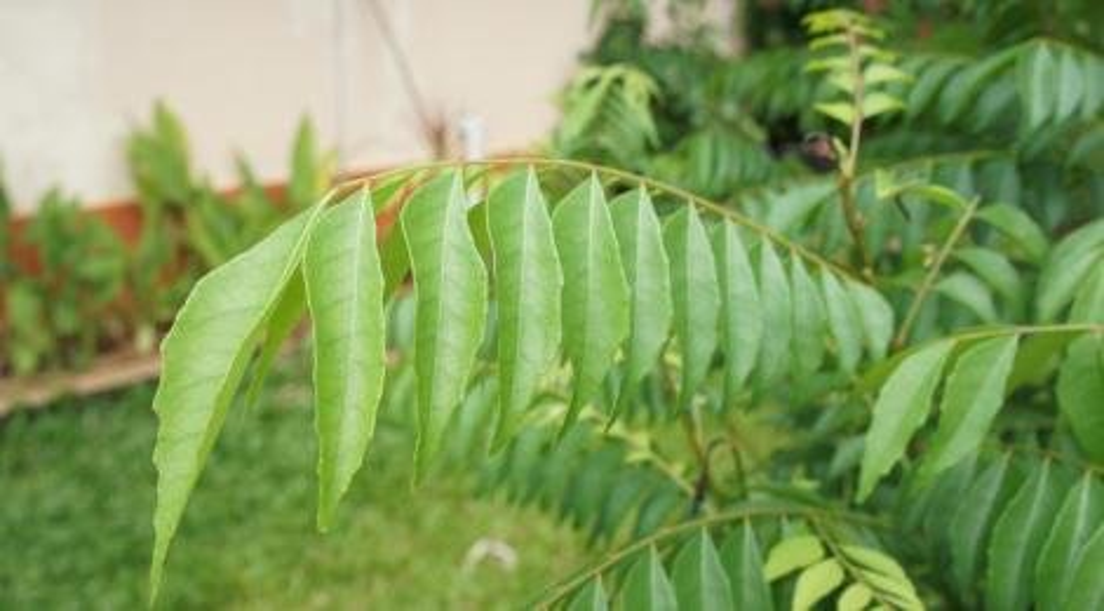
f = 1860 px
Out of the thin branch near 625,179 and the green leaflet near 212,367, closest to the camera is the green leaflet.
